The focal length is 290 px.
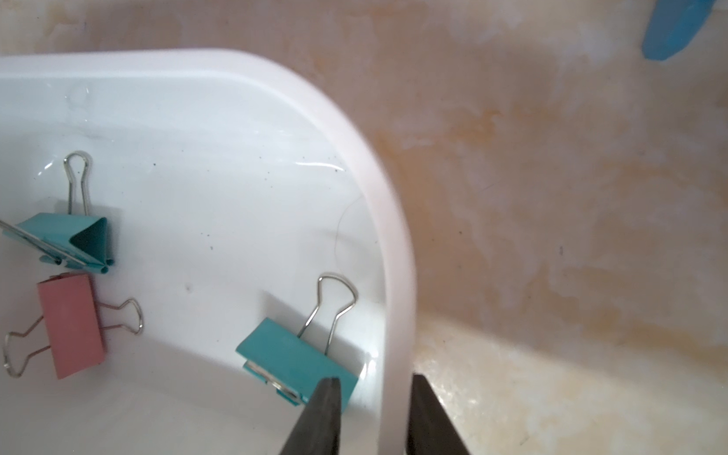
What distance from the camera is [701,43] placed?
0.323 feet

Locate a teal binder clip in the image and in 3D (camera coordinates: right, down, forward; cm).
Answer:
[295, 355], at (-3.2, 5.7, 13.8)

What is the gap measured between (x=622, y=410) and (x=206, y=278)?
0.192m

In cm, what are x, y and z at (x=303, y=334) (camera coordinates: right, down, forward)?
(-2.9, 4.9, 14.2)

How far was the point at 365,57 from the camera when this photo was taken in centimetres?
12.8

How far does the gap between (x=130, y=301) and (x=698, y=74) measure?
0.891 feet

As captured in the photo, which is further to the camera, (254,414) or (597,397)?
(254,414)

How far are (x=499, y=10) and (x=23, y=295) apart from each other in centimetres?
28.3

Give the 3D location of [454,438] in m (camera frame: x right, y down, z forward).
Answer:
(0.021, 0.045, 0.066)

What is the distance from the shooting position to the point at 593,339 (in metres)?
0.113

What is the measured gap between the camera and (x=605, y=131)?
4.23 inches

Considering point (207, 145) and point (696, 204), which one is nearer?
point (696, 204)

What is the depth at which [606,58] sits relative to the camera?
0.347ft

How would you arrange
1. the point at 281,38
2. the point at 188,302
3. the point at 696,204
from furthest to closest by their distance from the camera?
the point at 188,302 → the point at 281,38 → the point at 696,204

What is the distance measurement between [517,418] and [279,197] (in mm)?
137

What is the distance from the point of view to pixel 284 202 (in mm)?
136

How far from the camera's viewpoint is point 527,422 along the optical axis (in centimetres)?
12.2

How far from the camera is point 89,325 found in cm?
17.2
